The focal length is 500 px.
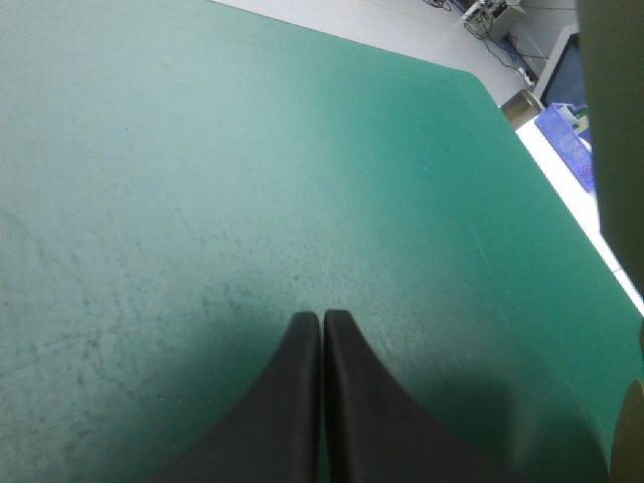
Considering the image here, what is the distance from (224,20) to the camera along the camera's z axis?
1.772 feet

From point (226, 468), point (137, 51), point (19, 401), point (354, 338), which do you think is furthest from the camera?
point (137, 51)

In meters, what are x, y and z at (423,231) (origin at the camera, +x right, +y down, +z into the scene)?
(0.110, 0.016, 0.522)

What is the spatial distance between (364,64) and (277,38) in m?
0.147

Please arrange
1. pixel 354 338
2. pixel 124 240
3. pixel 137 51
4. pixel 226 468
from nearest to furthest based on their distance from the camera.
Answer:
pixel 226 468, pixel 354 338, pixel 124 240, pixel 137 51

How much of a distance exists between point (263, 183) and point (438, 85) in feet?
1.537

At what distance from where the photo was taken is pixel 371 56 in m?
0.709

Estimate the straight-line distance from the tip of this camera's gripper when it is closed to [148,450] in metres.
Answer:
0.190

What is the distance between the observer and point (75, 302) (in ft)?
0.927

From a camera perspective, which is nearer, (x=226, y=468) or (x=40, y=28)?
(x=226, y=468)

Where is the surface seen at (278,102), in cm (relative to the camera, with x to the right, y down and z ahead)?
(-4.1, -11.7, 51.1)

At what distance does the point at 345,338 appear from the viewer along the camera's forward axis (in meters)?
0.100

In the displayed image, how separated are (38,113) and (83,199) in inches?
2.85

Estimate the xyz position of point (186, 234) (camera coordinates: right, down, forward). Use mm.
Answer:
(-93, 13, 353)

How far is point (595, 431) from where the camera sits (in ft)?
1.572

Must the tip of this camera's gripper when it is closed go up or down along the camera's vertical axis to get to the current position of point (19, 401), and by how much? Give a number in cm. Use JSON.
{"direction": "down", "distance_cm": 5.8}

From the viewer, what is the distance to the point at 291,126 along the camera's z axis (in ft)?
1.642

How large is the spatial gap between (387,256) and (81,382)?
0.283m

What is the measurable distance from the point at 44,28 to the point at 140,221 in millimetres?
179

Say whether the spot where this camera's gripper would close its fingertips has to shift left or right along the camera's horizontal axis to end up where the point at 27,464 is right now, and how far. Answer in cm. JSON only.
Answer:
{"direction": "left", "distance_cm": 13.4}

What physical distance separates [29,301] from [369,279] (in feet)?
0.851

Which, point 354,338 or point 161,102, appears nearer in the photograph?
point 354,338

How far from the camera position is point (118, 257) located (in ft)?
1.028

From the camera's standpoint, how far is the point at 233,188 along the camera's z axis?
40.5cm

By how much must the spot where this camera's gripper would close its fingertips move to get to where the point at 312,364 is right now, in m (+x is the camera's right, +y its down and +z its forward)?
(-0.003, -0.005, -0.030)

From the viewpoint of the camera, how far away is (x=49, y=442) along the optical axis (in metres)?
0.239

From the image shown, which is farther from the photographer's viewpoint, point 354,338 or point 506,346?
point 506,346
